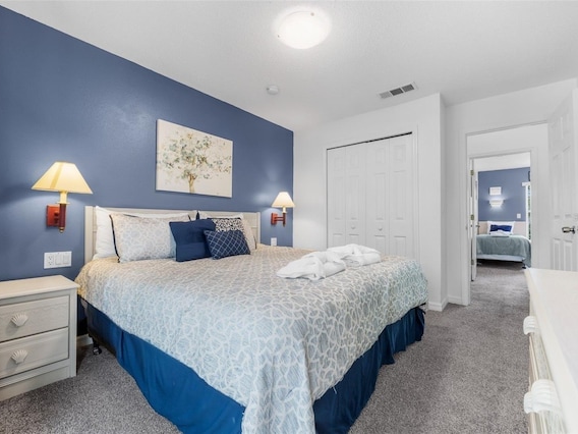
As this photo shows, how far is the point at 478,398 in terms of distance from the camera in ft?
5.45

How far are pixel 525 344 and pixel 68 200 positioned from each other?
13.1 ft

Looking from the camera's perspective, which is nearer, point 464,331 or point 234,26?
point 234,26

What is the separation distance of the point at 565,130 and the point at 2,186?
461 cm

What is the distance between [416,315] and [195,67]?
3.09 meters

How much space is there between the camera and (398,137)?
364 cm

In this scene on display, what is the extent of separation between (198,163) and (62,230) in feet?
4.76

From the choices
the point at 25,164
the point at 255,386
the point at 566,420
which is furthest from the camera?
the point at 25,164

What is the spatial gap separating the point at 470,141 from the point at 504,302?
9.32 feet

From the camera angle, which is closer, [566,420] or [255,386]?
[566,420]

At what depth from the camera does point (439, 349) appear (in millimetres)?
2276

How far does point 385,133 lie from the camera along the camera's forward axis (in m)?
3.72

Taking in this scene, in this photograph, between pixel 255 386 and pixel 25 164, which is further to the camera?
pixel 25 164

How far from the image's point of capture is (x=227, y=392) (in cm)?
106

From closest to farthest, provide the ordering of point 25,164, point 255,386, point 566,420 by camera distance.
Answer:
point 566,420, point 255,386, point 25,164

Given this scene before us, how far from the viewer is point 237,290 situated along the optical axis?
52.0 inches

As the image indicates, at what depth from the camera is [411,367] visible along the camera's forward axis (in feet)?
6.56

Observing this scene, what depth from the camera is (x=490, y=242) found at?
644 cm

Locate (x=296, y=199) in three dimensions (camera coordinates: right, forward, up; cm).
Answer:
(12, 467, 30)

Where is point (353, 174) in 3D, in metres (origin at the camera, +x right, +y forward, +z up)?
(0.93, 4.07, 0.61)

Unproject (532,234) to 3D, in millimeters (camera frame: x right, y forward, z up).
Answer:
(3555, 4128, -260)

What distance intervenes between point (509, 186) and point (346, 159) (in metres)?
6.36

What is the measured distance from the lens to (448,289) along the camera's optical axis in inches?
142
